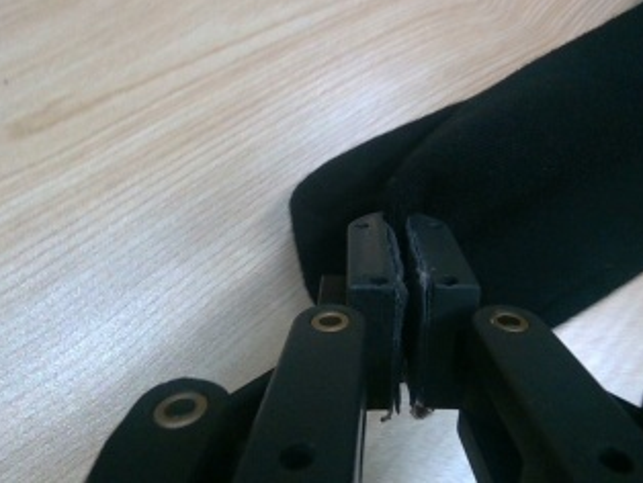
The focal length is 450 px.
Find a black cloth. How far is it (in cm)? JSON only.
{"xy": [615, 150], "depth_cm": 14.9}
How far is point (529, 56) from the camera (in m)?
0.174
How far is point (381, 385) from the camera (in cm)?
7.8
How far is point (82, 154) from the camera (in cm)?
13.4
